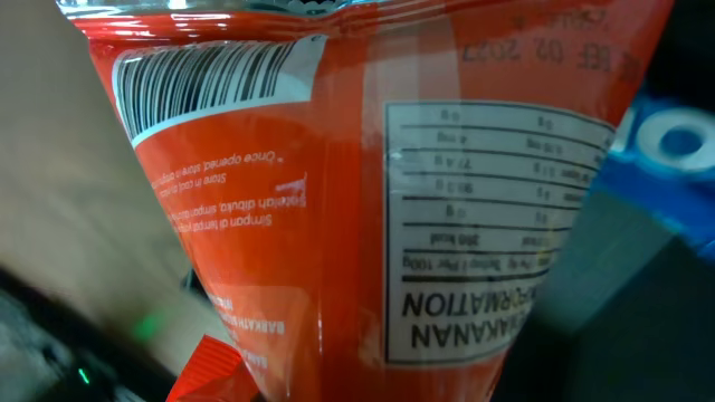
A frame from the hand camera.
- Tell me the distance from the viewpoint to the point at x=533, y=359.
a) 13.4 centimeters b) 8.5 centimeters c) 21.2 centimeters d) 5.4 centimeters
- c)
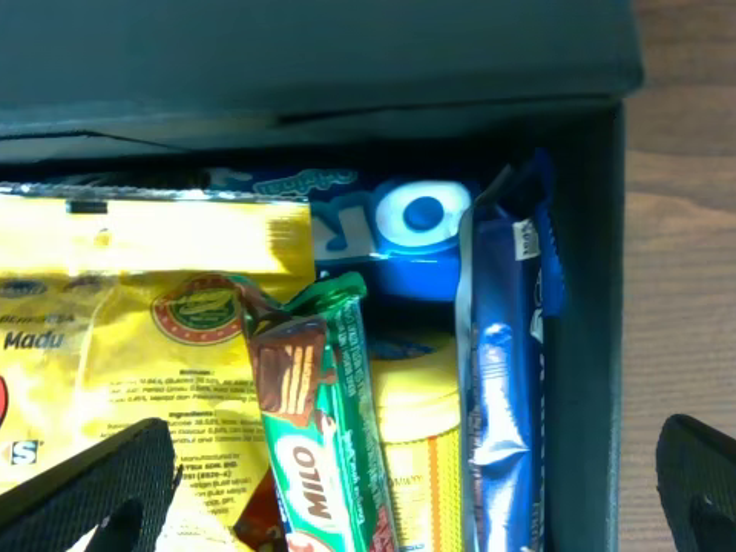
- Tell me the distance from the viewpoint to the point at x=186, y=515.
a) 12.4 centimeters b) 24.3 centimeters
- a)
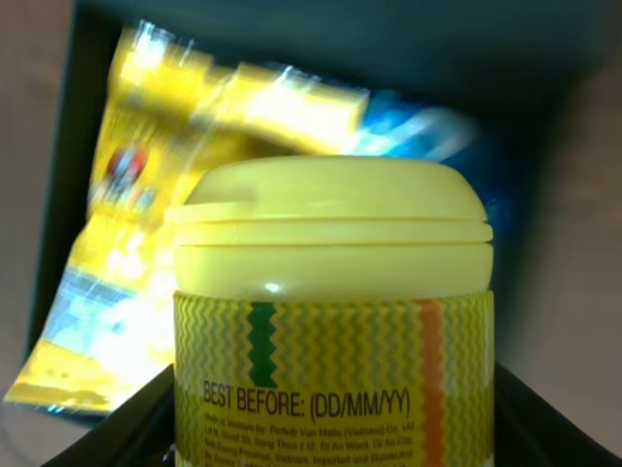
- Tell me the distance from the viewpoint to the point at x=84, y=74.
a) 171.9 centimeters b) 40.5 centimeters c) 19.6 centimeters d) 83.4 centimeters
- c)
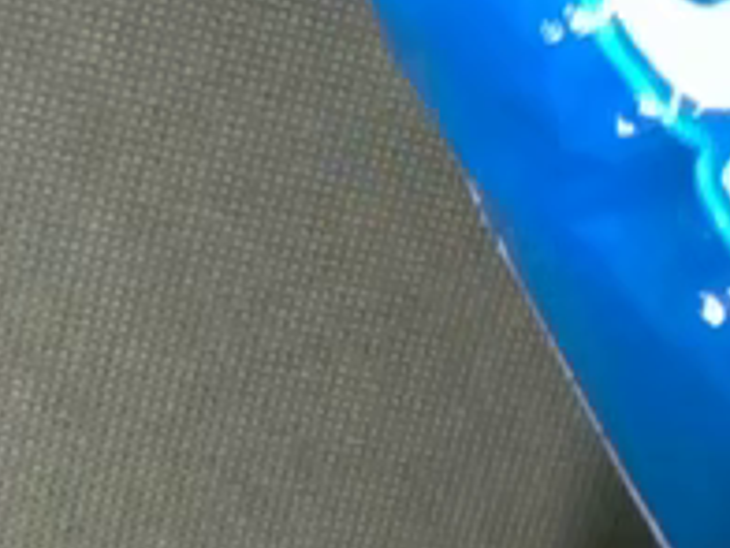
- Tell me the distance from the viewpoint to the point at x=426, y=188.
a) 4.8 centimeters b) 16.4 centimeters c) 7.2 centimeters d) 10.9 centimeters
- d)
